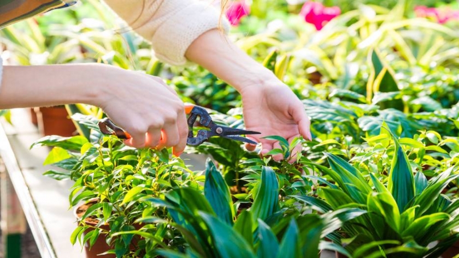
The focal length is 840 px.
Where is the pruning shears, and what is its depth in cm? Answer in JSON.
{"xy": [191, 120], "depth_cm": 92.8}
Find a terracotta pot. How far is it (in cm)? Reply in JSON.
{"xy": [54, 121], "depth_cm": 132.6}
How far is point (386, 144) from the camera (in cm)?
91.1
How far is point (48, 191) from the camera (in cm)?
109.5
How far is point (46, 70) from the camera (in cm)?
77.0
